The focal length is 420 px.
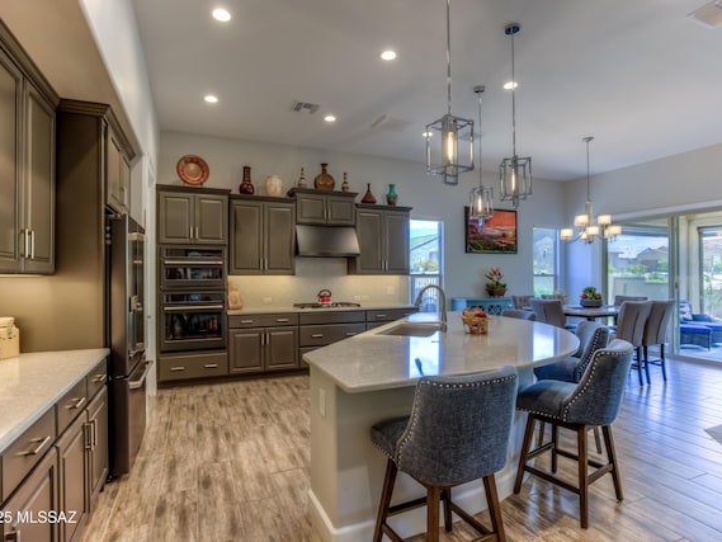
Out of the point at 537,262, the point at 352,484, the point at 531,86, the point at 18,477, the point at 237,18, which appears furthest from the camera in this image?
the point at 537,262

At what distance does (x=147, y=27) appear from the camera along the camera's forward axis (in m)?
3.14

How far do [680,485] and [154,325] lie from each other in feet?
15.9

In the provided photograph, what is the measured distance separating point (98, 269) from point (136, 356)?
755 mm

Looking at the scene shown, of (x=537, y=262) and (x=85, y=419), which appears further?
(x=537, y=262)

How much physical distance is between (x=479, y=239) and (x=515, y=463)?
5.18 metres

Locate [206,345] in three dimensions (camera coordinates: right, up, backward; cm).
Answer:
(-186, -90, -506)

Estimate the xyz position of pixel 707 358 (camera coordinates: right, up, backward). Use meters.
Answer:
(5.16, -1.30, -6.03)

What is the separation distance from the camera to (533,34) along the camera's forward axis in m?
3.14

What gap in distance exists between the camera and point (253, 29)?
3172mm

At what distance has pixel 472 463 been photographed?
5.31 ft

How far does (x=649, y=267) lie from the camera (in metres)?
6.88

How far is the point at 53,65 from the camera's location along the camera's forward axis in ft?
7.23

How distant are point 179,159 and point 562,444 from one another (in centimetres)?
530

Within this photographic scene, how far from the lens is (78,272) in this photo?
2.57m

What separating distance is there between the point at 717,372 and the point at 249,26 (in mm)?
6973

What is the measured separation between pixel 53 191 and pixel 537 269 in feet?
24.9

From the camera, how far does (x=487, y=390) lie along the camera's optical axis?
62.6 inches

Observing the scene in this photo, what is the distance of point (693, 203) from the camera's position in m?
6.03

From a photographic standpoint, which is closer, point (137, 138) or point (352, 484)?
point (352, 484)

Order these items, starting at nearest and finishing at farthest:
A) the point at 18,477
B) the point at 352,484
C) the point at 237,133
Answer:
the point at 18,477, the point at 352,484, the point at 237,133

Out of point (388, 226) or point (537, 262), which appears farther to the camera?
point (537, 262)

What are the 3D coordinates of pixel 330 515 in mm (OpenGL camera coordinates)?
(-146, -1198, -2036)
